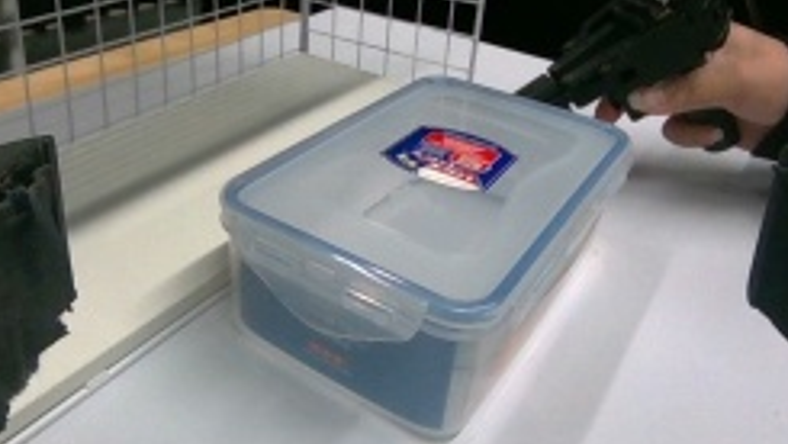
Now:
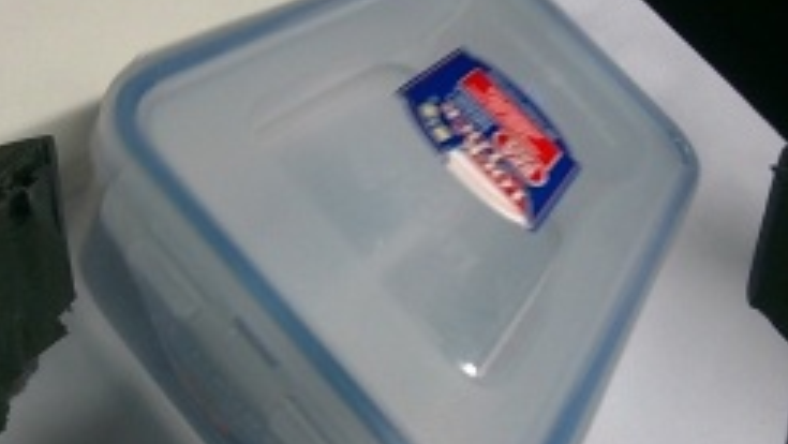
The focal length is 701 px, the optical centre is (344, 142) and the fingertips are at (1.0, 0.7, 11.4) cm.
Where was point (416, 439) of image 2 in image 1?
[425, 286]
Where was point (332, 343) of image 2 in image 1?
[365, 256]
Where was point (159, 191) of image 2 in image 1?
[256, 219]
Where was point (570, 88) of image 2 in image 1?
[507, 124]
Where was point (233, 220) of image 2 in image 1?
[297, 222]
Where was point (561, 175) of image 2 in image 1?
[502, 163]
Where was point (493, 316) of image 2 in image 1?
[466, 231]
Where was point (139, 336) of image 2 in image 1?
[279, 330]
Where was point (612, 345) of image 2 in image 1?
[558, 230]
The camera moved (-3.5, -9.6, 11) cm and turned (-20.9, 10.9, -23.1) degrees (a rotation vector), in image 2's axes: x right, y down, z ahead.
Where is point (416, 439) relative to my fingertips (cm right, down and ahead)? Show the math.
Same point in image 1: (425, 286)
Lens distortion: small
With the camera's turn undone = (425, 286) rotated by (20.9, -10.9, 23.1) degrees = (282, 27)
Disparity in y = 27 - 439 = -412 px
Pixels from centre = 27 - 142 = -115 px
Depth = (focal length * move down - pixels from centre * move ahead) / disparity = (701 * (-9.6) - (-115) * 11) / (-412) = (-6729.6 - (-1265)) / (-412) = -5464.6 / (-412) = 13.3 cm
Right of the camera = (x - centre x) * depth / focal length = (416 - 344) * 13.3 / 701 = 1.4 cm
Down from the camera = (y - centre y) * depth / focal length = (439 - 142) * 13.3 / 701 = 5.6 cm
From the fingertips = (right, down, depth) - fingertips = (1.4, 5.6, 13.3) - (1.0, 0.7, 11.4) = (0.4, 4.9, 1.9) cm
Would the fingertips close on that exact spot? no
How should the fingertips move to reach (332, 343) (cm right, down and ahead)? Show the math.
Same point in image 1: (365, 256)
Lens distortion: small
With the camera's turn undone = (365, 256) rotated by (20.9, -10.9, 23.1) degrees = (237, -25)
Disparity in y = -25 - 343 = -368 px
Pixels from centre = -25 - 142 = -167 px
Depth = (focal length * move down - pixels from centre * move ahead) / disparity = (701 * (-9.6) - (-167) * 11) / (-368) = (-6729.6 - (-1837)) / (-368) = -4892.6 / (-368) = 13.3 cm
Right of the camera = (x - centre x) * depth / focal length = (332 - 344) * 13.3 / 701 = -0.2 cm
Down from the camera = (y - centre y) * depth / focal length = (343 - 142) * 13.3 / 701 = 3.8 cm
From the fingertips = (right, down, depth) - fingertips = (-0.2, 3.8, 13.3) - (1.0, 0.7, 11.4) = (-1.2, 3.1, 1.9) cm
Would the fingertips close on that exact spot? no
